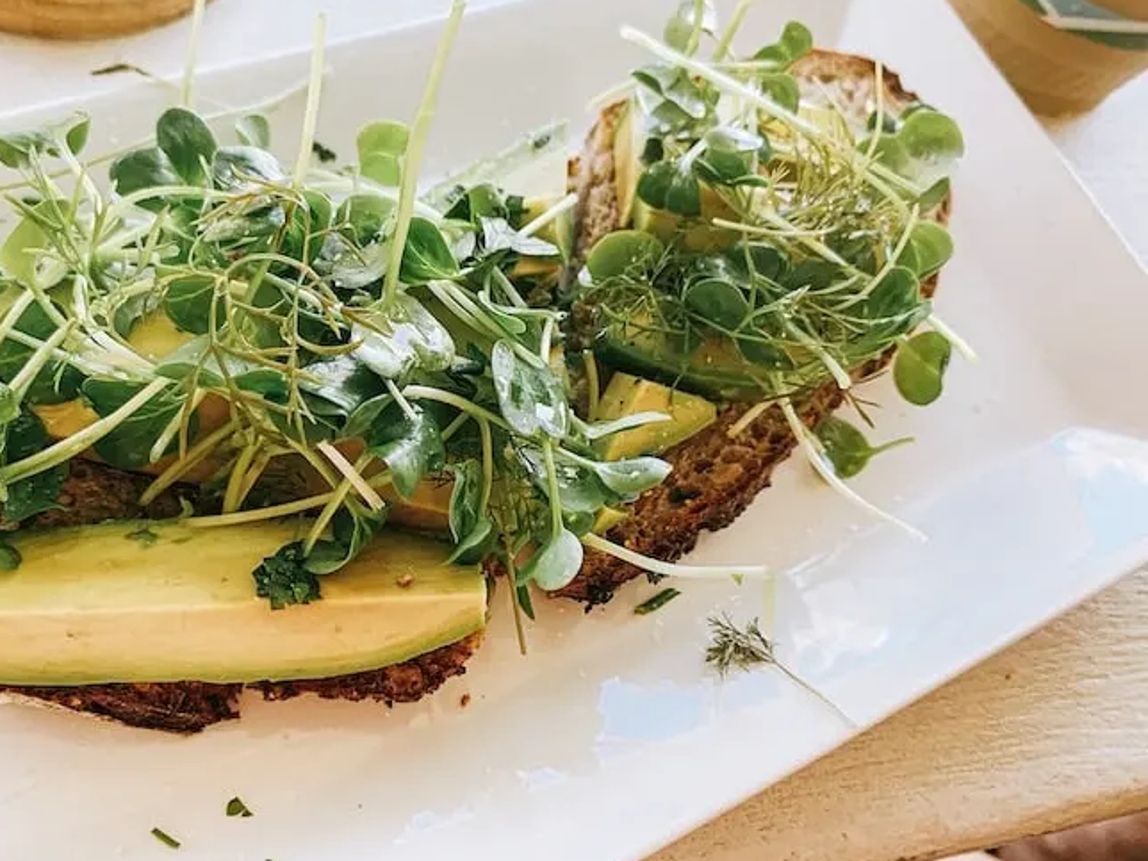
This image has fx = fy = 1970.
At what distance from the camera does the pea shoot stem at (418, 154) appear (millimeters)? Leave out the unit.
297

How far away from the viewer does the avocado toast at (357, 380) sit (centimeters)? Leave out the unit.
29.9

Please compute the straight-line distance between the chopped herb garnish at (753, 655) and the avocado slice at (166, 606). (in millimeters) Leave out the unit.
101

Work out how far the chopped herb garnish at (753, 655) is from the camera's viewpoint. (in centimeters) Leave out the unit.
33.1

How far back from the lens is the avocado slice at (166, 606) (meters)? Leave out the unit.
0.294

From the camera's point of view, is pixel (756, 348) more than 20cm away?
Yes

